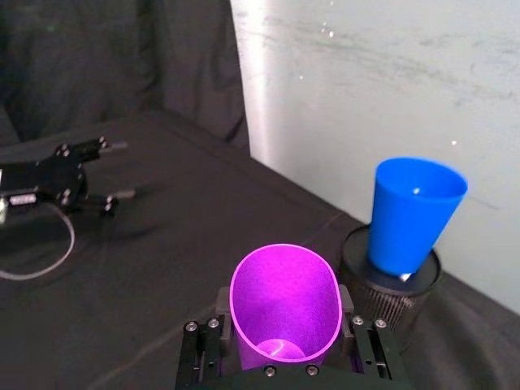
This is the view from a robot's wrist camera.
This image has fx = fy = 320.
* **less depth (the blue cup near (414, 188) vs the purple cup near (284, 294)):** the purple cup
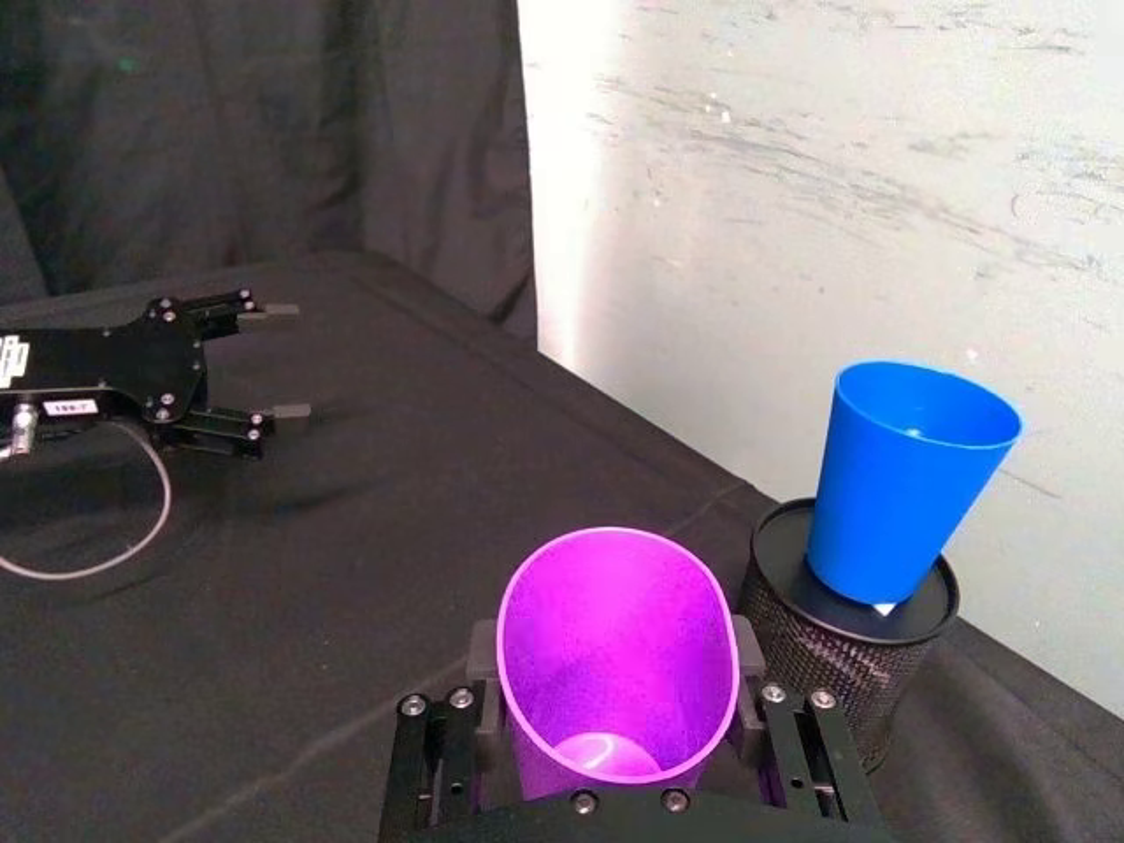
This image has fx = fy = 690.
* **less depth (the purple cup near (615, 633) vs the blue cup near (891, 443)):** the purple cup
